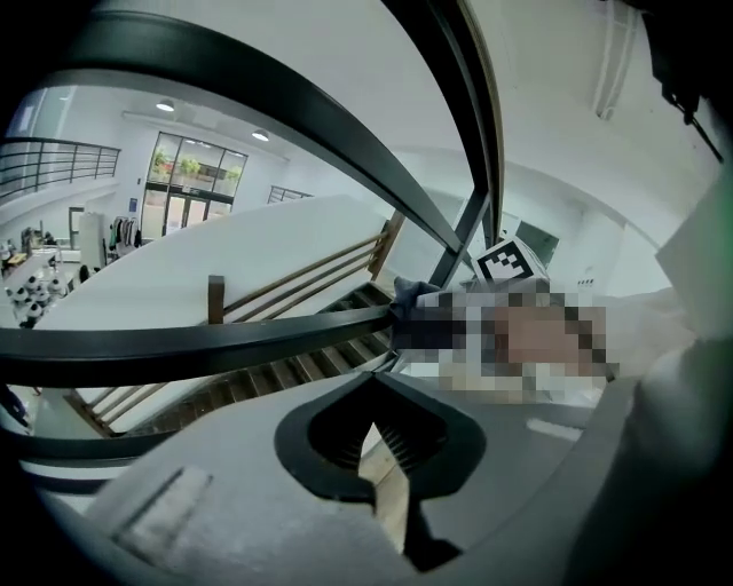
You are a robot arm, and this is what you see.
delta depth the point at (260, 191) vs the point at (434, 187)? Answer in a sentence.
The depth of the point at (260, 191) exceeds that of the point at (434, 187) by 1.8 m.
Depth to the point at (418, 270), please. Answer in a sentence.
The camera is separated from the point at (418, 270) by 4.2 m.
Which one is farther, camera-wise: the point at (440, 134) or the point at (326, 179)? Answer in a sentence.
In terms of distance to the camera, between the point at (440, 134) and the point at (326, 179) the larger belongs to the point at (326, 179).
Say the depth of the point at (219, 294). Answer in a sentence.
The point at (219, 294) has a depth from the camera of 1.2 m.
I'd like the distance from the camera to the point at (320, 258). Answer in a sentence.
In this image, the depth of the point at (320, 258) is roughly 1.9 m.
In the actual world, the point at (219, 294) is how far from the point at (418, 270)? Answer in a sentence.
The actual distance between the point at (219, 294) and the point at (418, 270) is close to 3.9 m.
